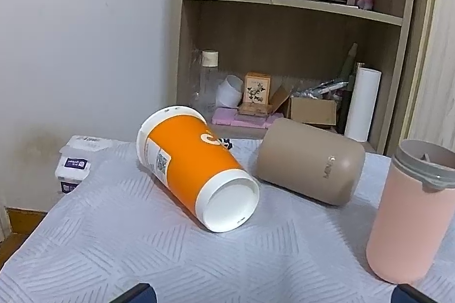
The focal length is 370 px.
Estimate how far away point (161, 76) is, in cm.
105.0
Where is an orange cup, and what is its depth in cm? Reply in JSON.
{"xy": [194, 174], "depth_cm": 31.8}
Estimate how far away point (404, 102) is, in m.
0.721
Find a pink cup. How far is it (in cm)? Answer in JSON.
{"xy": [411, 213], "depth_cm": 25.7}
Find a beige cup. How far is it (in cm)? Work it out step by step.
Position in the image: (310, 167)
Endpoints: (261, 143), (359, 179)
Span in the image = sqrt((359 - 261)^2 + (179 - 143)^2) = 104 px
True span ≈ 10.9 cm
Distance = focal length * true span / span in the image = 370 * 10.9 / 104 = 38.8 cm
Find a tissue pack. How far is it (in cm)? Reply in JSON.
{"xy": [74, 166], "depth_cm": 87.3}
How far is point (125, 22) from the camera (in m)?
0.962
